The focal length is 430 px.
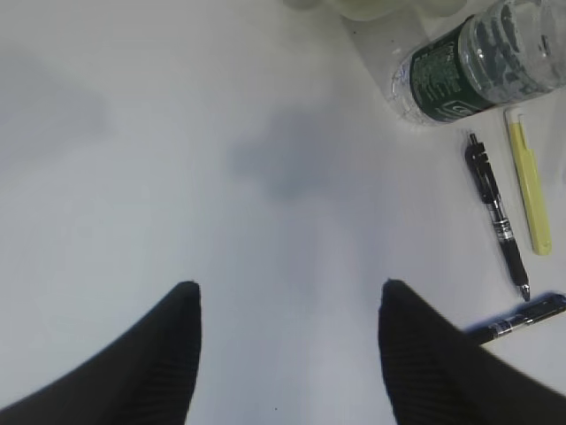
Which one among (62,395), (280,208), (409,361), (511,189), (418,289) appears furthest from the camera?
(511,189)

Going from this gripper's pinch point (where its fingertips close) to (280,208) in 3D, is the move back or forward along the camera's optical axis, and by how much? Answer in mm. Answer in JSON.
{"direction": "forward", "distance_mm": 186}

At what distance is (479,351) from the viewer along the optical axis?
8.4 centimetres

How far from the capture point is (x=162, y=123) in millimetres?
284

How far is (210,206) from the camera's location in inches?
11.49

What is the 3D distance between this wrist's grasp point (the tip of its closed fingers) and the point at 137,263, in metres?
0.18

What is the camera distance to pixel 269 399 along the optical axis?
0.985 ft

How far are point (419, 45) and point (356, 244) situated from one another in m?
0.16

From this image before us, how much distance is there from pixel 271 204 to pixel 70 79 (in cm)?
14.9

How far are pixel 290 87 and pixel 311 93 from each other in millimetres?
17

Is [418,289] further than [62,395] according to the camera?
Yes

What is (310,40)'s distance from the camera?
0.32 meters

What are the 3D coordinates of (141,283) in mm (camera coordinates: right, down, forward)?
(-90, 54, 277)

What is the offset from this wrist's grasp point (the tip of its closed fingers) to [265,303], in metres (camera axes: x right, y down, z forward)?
(-0.014, 0.041, 0.181)

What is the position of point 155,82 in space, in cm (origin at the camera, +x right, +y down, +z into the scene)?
(-8.3, -7.5, 28.3)

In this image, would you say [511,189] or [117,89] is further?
[511,189]

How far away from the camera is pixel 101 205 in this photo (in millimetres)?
272

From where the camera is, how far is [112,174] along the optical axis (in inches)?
10.80

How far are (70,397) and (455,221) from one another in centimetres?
32.9

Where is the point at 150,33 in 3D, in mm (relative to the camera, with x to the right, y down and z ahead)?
(-86, -107, 284)

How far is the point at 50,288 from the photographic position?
0.26m

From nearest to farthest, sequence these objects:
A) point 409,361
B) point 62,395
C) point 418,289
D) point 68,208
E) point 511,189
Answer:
point 62,395, point 409,361, point 68,208, point 418,289, point 511,189

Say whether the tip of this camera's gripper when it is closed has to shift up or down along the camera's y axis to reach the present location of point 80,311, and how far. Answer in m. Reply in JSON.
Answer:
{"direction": "down", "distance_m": 0.037}

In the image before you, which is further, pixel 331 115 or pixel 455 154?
pixel 455 154

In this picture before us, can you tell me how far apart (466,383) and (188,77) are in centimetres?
26.1

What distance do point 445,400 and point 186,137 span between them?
242 mm

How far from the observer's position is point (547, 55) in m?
0.22
